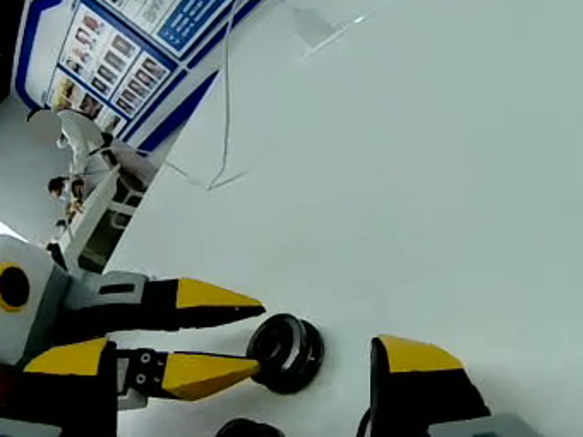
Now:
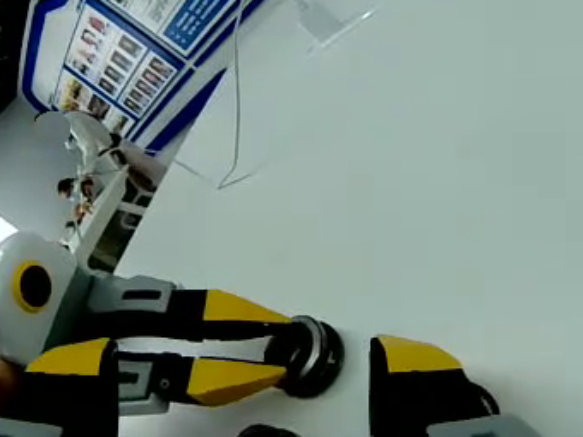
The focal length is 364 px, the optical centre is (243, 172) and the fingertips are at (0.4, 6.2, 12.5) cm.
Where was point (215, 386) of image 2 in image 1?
[189, 380]
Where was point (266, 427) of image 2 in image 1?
[248, 422]
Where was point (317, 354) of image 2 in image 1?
[297, 351]
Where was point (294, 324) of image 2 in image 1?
[276, 323]
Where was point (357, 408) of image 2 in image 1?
[339, 404]
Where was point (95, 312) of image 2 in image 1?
[72, 309]
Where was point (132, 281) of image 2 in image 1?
[109, 277]
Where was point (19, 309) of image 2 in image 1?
[0, 309]
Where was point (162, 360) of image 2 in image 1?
[137, 356]
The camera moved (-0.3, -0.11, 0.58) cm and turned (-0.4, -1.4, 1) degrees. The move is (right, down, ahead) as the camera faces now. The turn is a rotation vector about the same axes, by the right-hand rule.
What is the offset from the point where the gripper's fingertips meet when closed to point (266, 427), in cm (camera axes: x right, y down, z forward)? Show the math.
In image 1: (248, 422)
Lens distortion: too large to triangulate
Depth ≈ 14.4 cm
Right of the camera ≈ 1.1 cm
Down from the camera ≈ 12.3 cm
From the fingertips = (right, down, depth) - fingertips = (1.1, 12.3, 14.4) - (0.4, 6.2, 12.5) = (0.7, 6.1, 1.9) cm
Between the fingers? no
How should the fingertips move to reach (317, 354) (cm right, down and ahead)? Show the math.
In image 1: (297, 351)
Lens distortion: too large to triangulate
Depth ≈ 15.2 cm
Right of the camera ≈ 3.4 cm
Down from the camera ≈ 8.5 cm
From the fingertips = (right, down, depth) - fingertips = (3.4, 8.5, 15.2) - (0.4, 6.2, 12.5) = (3.0, 2.3, 2.7) cm
Between the fingers? no
